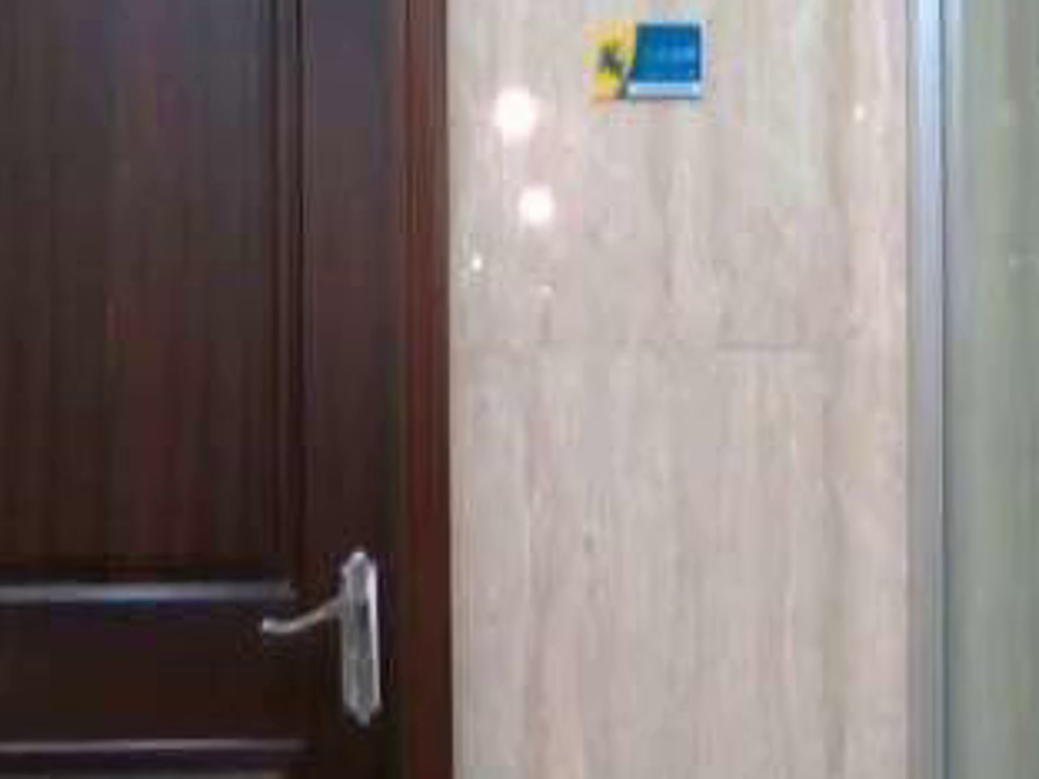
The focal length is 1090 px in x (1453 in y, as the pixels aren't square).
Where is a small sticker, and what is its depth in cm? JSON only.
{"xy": [644, 58], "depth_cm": 118.7}
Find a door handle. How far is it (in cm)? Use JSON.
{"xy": [357, 607], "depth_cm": 124.9}
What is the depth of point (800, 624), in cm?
118.8
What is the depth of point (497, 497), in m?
1.17
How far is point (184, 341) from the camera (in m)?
1.25
